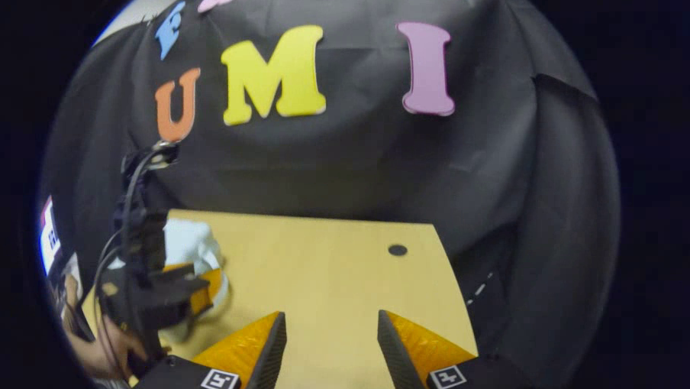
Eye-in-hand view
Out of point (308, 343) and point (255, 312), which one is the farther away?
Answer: point (255, 312)
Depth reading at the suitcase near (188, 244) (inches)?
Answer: 17.1 inches
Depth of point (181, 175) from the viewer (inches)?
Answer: 30.8 inches
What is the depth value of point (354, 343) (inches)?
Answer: 13.6 inches
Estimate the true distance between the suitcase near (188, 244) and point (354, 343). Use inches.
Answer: 15.5 inches
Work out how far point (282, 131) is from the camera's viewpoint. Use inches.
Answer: 26.8 inches
